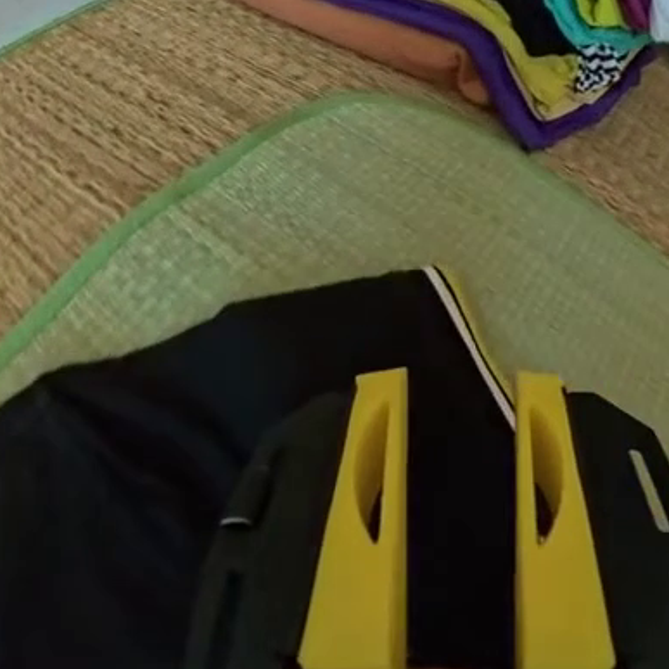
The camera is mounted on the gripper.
Comparing the point at (x=317, y=315) and the point at (x=163, y=507), the smaller distance from the camera belongs to the point at (x=163, y=507).
By my estimate, the point at (x=590, y=127) is 35 centimeters from the camera.
The straight-line distance between the point at (x=163, y=507) and the point at (x=327, y=140) is 22 centimeters.
